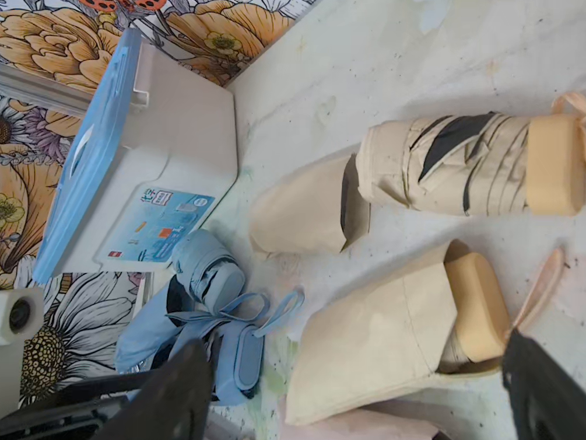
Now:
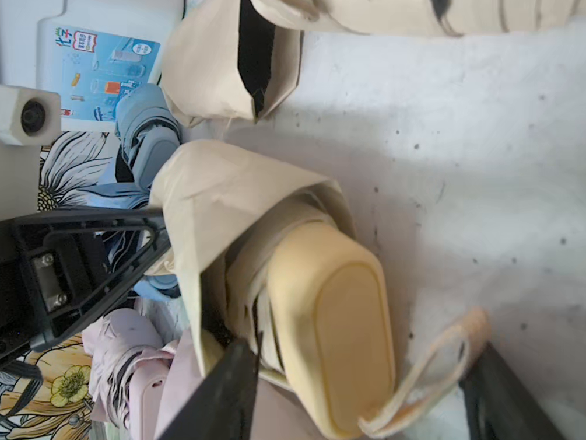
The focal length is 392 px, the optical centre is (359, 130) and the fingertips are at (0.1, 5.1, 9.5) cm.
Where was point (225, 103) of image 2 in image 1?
[322, 243]
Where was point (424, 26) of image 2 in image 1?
[458, 213]
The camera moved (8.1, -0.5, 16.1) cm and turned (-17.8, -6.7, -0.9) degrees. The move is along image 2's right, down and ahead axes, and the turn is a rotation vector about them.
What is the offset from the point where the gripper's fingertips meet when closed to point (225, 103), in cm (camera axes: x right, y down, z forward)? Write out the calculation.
Match in image 1: (322, 243)
Lens distortion: small
Corrected for the turn = (322, 243) rotated by (17.8, 6.7, 0.9) degrees = (368, 118)
Disparity in x = 368 - 225 = 143 px
Pixels from centre = 368 - 359 = 9 px
Depth = (focal length * move right - pixels from centre * move ahead) / disparity = (392 * 8.1 - 9 * 16.1) / 143 = (3175.2 - 144.9) / 143 = 3030.3 / 143 = 21.2 cm
Right of the camera = (x - centre x) * depth / focal length = (225 - 359) * 21.2 / 392 = -7.2 cm
Down from the camera = (y - centre y) * depth / focal length = (103 - 130) * 21.2 / 392 = -1.5 cm
From the fingertips = (right, down, depth) - fingertips = (-7.2, -1.5, 21.2) - (0.1, 5.1, 9.5) = (-7.3, -6.6, 11.7) cm
Between the fingers? no
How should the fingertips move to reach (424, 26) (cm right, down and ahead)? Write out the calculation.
Match in image 1: (458, 213)
Lens distortion: small
Corrected for the turn = (458, 213) rotated by (17.8, 6.7, 0.9) degrees = (506, 92)
Disparity in x = 506 - 424 = 82 px
Pixels from centre = 506 - 359 = 147 px
Depth = (focal length * move right - pixels from centre * move ahead) / disparity = (392 * 8.1 - 147 * 16.1) / 82 = (3175.2 - 2366.7) / 82 = 808.5 / 82 = 9.9 cm
Right of the camera ≈ 1.6 cm
Down from the camera ≈ -2.4 cm
From the fingertips = (right, down, depth) - fingertips = (1.6, -2.4, 9.9) - (0.1, 5.1, 9.5) = (1.5, -7.5, 0.4) cm
Between the fingers? no
